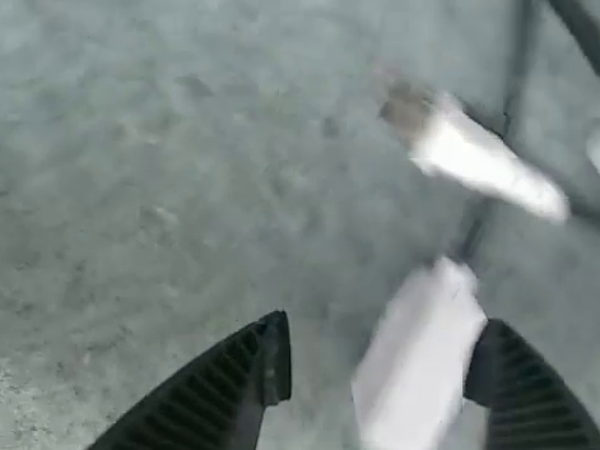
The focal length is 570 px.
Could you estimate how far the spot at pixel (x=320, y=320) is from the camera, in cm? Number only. 18.8
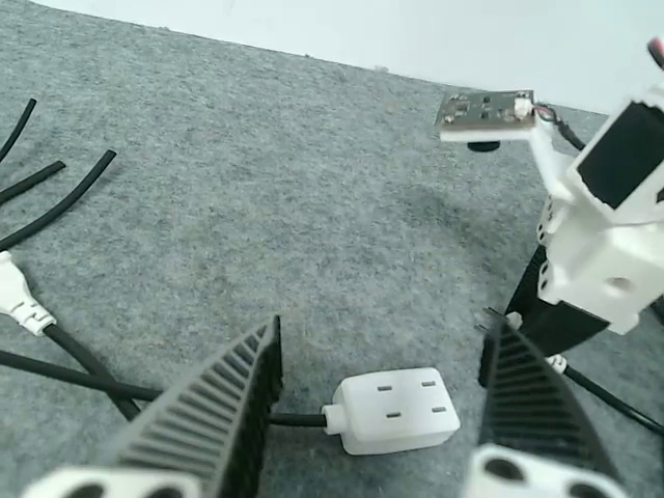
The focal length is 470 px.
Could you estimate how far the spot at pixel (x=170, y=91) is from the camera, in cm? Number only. 33.6
